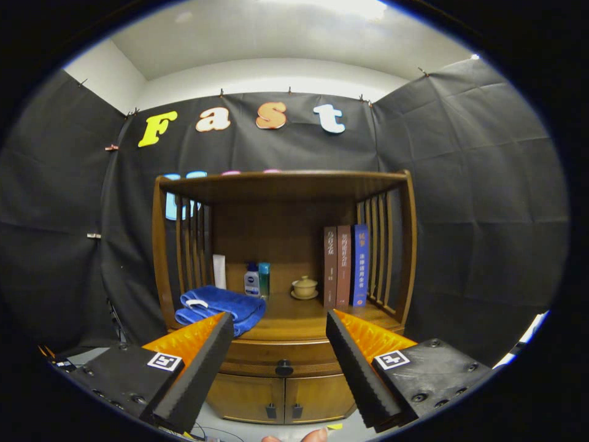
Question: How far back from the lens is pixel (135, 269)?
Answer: I'd estimate 36.6in.

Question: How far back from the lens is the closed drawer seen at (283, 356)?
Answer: I'd estimate 12.8in.

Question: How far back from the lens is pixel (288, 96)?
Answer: I'd estimate 48.3in.

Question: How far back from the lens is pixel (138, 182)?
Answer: I'd estimate 38.7in.

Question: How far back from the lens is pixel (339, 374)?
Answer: I'd estimate 12.7in.

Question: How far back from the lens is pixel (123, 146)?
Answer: I'd estimate 39.1in.

